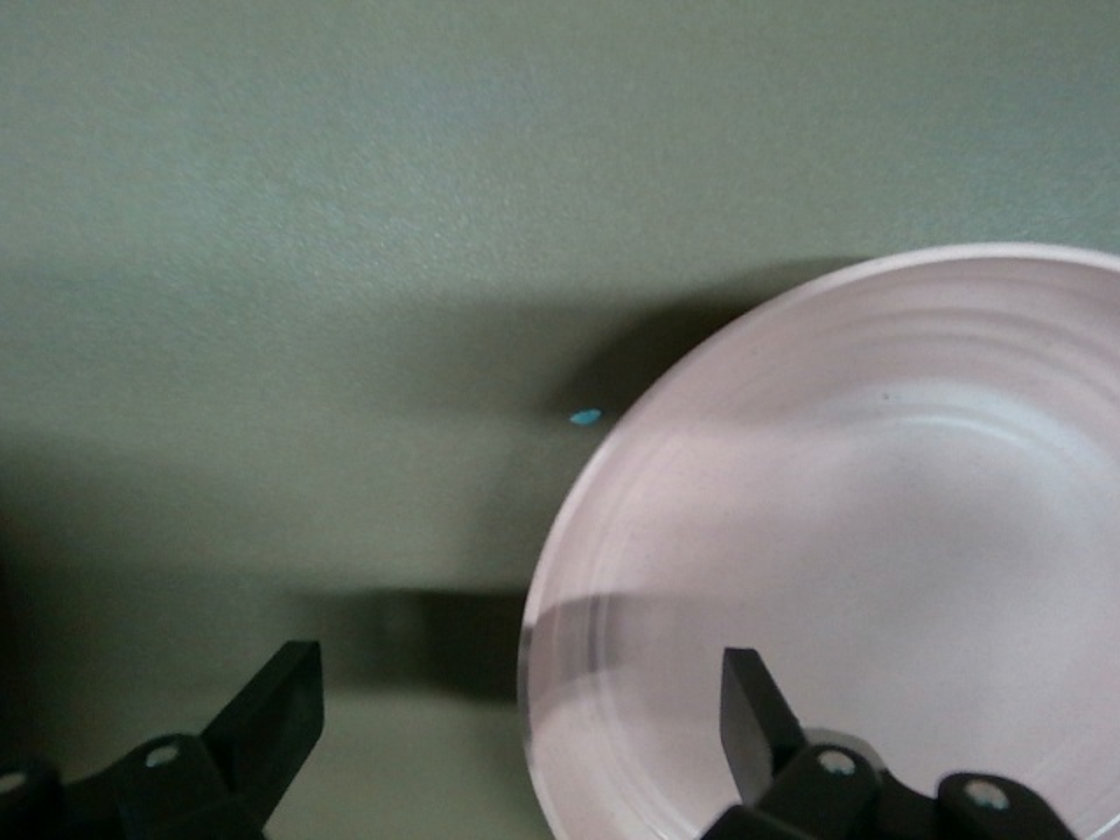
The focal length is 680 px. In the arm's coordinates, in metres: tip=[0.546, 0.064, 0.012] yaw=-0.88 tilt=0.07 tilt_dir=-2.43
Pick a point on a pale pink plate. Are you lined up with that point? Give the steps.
Pale pink plate: pixel (865, 490)
Going straight down, the gripper lands at: (523, 676)
Gap right in the picture ≈ 0.088 m
Gap up in the picture ≈ 0.043 m
Picture right, in the arm's axes = (cos(yaw), sin(yaw)) = (cos(-0.88), sin(-0.88)) = (0.637, -0.771)
Picture up, in the arm's axes = (-sin(yaw), cos(yaw)) = (0.771, 0.637)
Move = gap right * picture right + gap up * picture up = 0.088 * (0.637, -0.771) + 0.043 * (0.771, 0.637) = (0.089, -0.040) m
New position = tip + move = (0.546, 0.064) + (0.089, -0.040) = (0.635, 0.024) m
Length of the move = sqrt(0.089^2 + (-0.040)^2) = 0.098 m
Lined up (within 0.02 m)? 0.098 >= 0.02, so no
